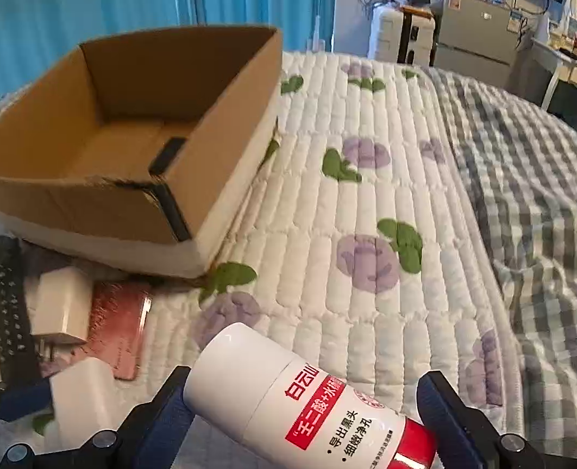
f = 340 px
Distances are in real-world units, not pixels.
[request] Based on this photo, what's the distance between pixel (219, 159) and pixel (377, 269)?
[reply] 11.8 centimetres
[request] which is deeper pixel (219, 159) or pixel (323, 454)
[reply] Pixel (219, 159)
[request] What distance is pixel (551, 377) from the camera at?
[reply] 11.7 centimetres
